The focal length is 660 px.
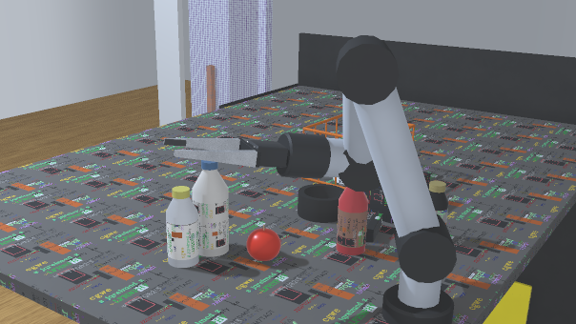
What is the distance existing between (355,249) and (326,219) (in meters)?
0.154

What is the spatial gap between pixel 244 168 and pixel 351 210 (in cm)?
54.2

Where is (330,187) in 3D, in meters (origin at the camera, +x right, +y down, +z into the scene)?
(0.090, 0.054, 1.396)

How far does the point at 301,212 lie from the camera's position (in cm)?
134.9

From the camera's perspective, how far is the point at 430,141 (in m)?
1.919

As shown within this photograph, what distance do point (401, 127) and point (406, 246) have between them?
0.542 feet

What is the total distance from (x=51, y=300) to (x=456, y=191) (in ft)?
3.031

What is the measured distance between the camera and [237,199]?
4.742 ft

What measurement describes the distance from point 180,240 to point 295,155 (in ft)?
0.914

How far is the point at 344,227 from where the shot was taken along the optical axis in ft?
3.871

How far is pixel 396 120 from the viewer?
87.6cm

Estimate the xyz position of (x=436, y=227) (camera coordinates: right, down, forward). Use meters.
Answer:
(0.206, 0.091, 0.923)

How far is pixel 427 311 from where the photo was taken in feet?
3.097

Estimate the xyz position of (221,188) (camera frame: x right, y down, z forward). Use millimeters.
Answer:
(-116, 46, 1147)

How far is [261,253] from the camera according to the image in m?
1.132

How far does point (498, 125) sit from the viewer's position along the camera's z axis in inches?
83.06

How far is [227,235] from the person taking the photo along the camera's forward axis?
118.3cm

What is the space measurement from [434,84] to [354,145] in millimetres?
1464
